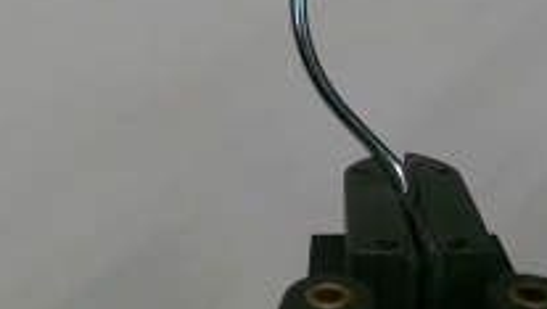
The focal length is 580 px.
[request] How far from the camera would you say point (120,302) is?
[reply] about 177 mm
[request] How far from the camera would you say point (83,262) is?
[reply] about 186 mm
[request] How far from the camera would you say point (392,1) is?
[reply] about 255 mm
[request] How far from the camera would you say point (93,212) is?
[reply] about 196 mm
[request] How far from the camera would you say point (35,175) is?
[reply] about 206 mm
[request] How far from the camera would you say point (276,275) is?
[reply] about 180 mm
